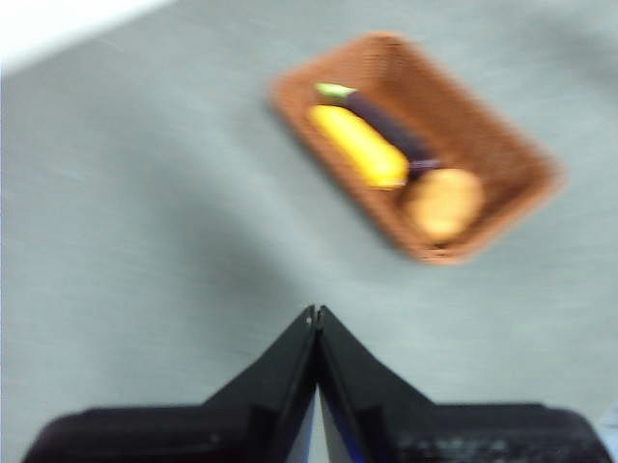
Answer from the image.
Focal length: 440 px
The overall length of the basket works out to 30.2cm.
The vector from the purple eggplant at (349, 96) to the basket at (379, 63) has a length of 7.1cm.
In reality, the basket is 18.8cm wide.
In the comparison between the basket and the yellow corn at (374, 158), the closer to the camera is the yellow corn.
